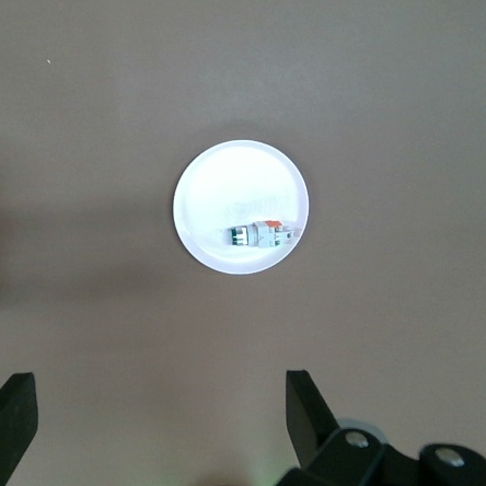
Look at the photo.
What would you say the width of the small white plate located at 242,182 is? (in centimetres) Round it. Format: JSON -> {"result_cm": 19}
